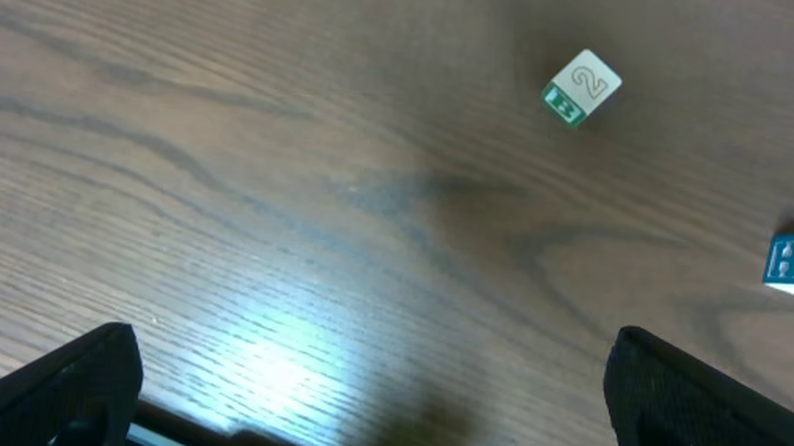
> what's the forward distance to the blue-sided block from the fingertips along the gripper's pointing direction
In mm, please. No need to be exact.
Counting only the direction the gripper points, the blue-sided block is ahead of the jaw tips by 171 millimetres.
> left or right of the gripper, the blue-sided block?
Horizontally, the blue-sided block is offset from the gripper to the right.
